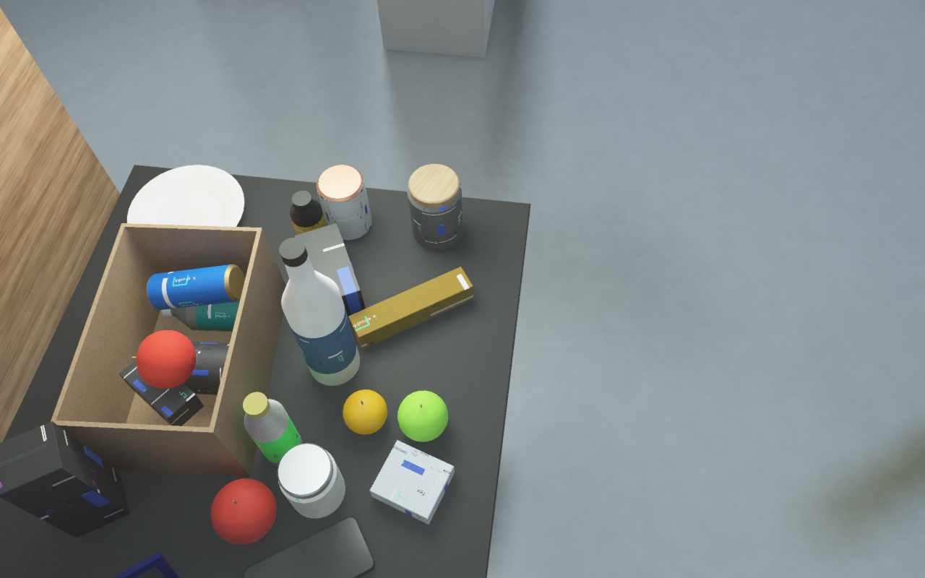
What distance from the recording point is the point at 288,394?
3.638 feet

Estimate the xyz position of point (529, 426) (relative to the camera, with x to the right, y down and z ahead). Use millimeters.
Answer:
(159, 327, 1802)

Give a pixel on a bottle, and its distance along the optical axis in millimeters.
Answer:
(318, 318), 953 millimeters

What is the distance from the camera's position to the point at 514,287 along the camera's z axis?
1.20 m

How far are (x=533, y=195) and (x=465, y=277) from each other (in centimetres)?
105.2

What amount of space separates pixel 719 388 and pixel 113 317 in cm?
137.9

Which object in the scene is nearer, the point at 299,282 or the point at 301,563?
the point at 299,282

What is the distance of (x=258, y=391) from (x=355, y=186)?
1.123 feet

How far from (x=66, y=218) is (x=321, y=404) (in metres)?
0.58

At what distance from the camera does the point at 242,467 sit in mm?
1011

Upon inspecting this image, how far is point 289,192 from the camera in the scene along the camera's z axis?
1.31m

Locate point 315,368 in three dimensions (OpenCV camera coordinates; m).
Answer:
(-0.208, 0.112, 1.071)

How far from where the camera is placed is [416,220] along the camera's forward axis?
118.1 centimetres

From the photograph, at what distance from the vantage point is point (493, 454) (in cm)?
105.5

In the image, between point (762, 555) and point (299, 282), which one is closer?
point (299, 282)

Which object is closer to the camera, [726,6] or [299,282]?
[299,282]

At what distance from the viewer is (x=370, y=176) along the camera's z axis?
87.10 inches

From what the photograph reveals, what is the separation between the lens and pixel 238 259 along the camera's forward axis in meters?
1.12
